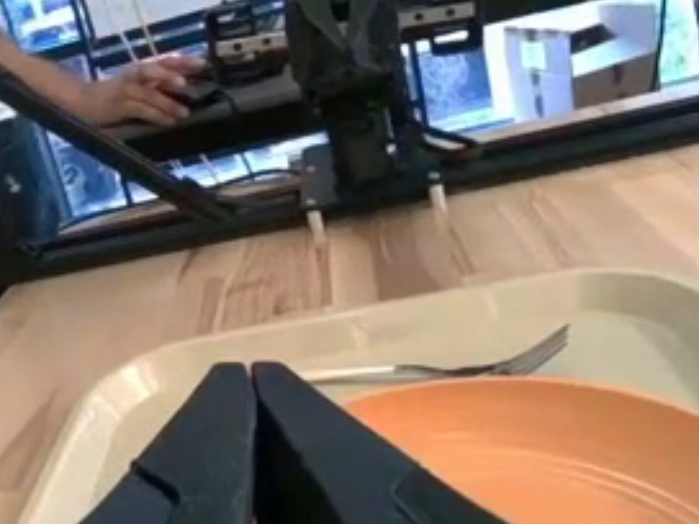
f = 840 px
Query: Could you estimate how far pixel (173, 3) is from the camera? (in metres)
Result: 3.054m.
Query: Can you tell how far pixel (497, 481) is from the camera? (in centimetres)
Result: Its depth is about 38.4cm.
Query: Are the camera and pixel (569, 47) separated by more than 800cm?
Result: No
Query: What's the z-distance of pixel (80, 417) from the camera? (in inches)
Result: Depth: 18.5in.
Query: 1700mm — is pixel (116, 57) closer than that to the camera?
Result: No
